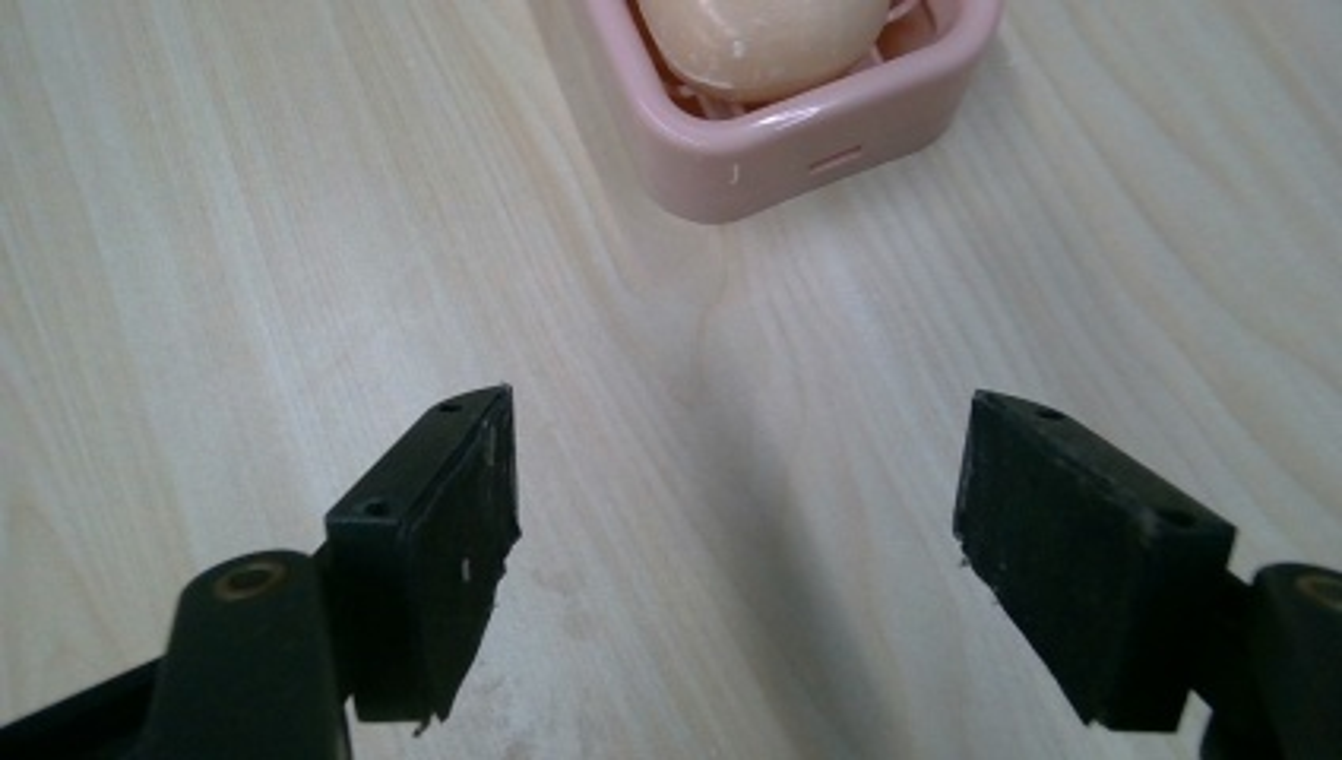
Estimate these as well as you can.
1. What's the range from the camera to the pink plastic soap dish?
146 mm
